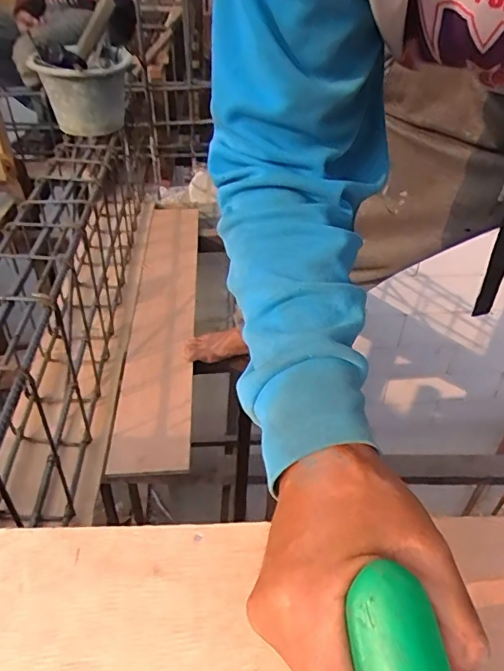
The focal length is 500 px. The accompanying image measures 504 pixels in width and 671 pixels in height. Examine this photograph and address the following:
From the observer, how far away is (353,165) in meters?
0.354

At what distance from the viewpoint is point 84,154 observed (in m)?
1.202

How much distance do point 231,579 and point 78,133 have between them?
52.17 inches

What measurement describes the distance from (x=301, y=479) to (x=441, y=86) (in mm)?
551

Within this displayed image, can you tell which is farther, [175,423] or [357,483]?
[175,423]

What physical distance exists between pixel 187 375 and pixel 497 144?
2.471 feet

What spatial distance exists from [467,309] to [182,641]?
6.920 feet

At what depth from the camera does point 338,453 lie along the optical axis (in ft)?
0.745

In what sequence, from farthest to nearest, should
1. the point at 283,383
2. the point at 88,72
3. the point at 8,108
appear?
the point at 8,108, the point at 88,72, the point at 283,383

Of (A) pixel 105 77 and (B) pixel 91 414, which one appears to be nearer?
(B) pixel 91 414

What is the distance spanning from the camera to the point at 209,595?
0.323 metres

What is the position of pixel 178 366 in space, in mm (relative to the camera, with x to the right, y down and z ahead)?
(-167, 71, 1124)

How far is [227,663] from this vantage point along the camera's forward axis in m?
0.294

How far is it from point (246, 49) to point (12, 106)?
1.901 m

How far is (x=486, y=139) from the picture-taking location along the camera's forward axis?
58.1 cm

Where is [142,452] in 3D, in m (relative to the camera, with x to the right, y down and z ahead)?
(-0.205, 0.220, 0.935)

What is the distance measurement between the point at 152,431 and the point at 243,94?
0.786 metres

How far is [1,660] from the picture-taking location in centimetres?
29.3

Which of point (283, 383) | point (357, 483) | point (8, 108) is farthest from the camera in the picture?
point (8, 108)

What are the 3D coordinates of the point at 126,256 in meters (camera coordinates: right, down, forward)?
(-0.365, -0.229, 1.447)

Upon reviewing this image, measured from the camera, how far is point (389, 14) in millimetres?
275

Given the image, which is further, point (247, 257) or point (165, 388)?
point (165, 388)

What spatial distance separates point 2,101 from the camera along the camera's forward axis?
1.769 m
